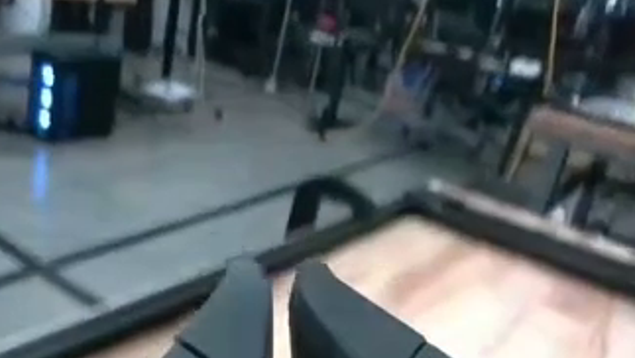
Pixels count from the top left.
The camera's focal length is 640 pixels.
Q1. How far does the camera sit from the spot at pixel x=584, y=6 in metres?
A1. 4.26

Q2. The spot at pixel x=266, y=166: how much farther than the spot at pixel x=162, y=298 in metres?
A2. 3.43

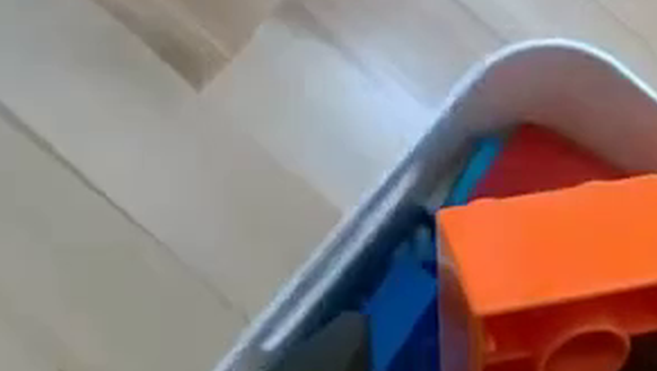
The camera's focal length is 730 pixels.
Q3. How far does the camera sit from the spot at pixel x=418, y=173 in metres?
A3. 0.18

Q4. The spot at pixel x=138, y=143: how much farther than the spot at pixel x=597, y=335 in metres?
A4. 0.16

